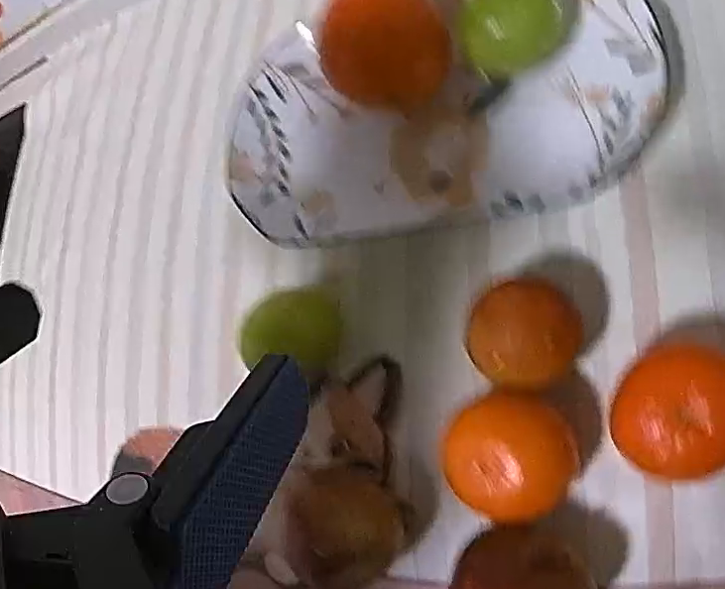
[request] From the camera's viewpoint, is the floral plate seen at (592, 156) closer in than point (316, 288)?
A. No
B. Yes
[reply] B
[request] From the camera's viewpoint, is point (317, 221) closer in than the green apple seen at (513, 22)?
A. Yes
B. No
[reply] B
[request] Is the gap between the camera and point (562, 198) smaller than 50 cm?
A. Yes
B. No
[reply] A
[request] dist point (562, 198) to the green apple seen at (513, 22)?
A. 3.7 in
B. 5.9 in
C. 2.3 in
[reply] A
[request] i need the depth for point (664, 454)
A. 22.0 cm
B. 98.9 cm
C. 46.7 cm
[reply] A
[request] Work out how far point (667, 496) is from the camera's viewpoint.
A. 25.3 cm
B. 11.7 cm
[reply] A
